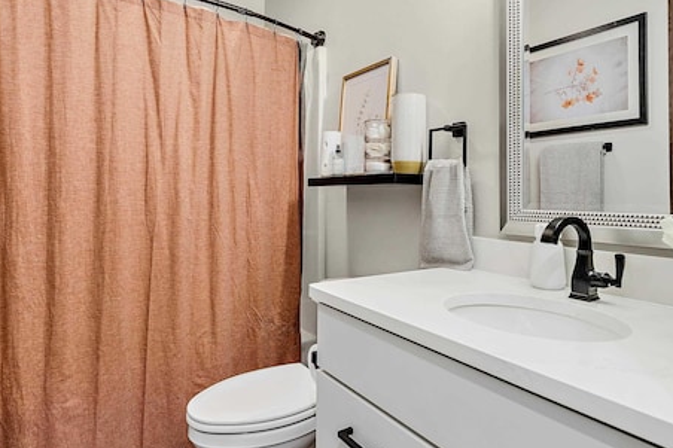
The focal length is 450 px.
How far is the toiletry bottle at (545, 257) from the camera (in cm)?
109.5
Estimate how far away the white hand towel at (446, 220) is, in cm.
137.1
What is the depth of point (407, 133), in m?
1.534
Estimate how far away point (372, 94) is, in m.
1.863
